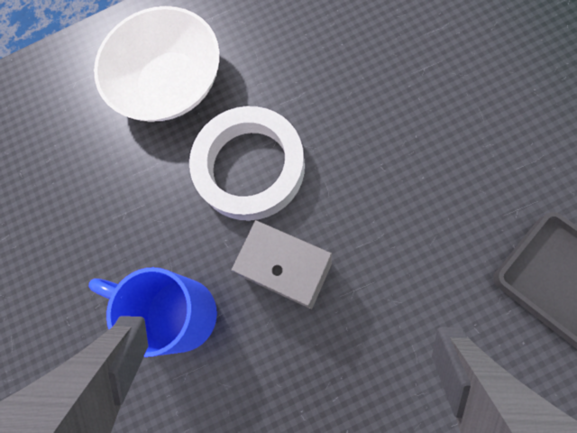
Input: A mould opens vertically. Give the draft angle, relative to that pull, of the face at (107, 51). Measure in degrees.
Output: ~21°
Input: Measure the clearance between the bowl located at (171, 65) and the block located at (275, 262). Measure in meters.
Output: ~0.14 m
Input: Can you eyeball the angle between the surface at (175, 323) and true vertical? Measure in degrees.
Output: ~90°
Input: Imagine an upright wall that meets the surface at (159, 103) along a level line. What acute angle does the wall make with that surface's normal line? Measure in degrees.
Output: ~2°
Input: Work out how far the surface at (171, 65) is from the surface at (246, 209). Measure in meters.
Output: ~0.19 m
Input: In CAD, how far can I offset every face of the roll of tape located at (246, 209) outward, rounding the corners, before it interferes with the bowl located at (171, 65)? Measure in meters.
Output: ~0.02 m
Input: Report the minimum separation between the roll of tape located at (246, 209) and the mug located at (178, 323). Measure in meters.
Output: ~0.07 m
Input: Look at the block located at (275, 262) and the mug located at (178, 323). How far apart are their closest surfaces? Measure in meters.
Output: ~0.03 m
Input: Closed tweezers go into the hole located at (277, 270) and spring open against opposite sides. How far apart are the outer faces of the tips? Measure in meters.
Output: ~0.01 m
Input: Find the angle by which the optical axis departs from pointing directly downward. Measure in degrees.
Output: ~16°
